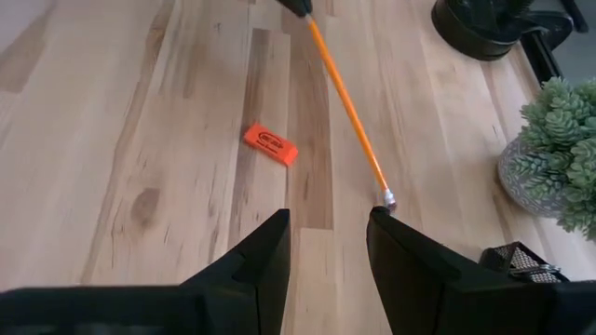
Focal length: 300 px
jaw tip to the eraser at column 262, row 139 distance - 7 in
